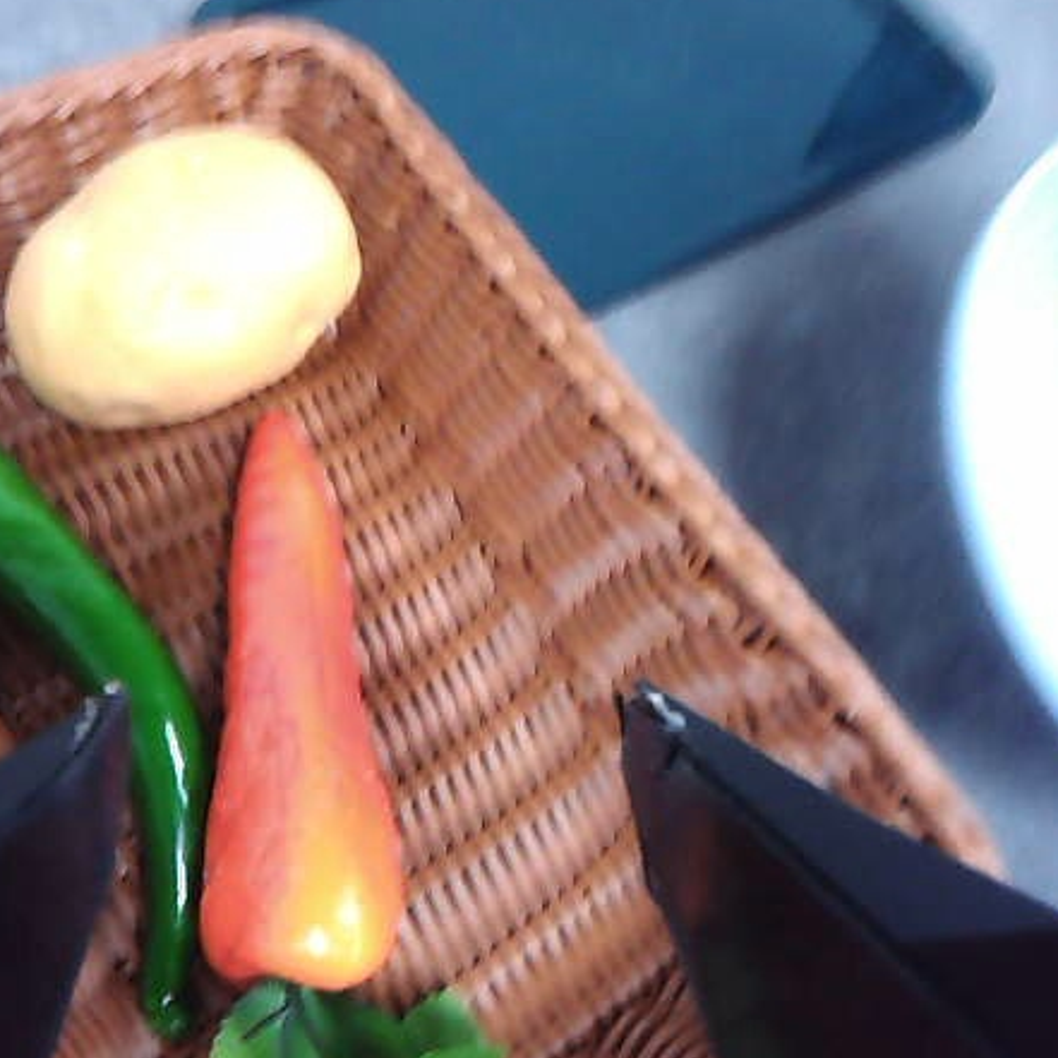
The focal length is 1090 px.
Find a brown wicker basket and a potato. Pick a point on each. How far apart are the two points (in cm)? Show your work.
Brown wicker basket: at (545, 550), depth ≈ 28.2 cm
Potato: at (200, 262), depth ≈ 25.4 cm
Gap across the image ≈ 10.9 cm
Depth gap = 28.2 - 25.4 = 2.8 cm
Straight-line distance = sqrt(gap across the image^2 + depth gap^2) = sqrt(10.9^2 + 2.8^2) = 11.3 cm
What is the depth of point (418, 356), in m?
0.30
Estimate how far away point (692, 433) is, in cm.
33.4
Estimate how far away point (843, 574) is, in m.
0.32
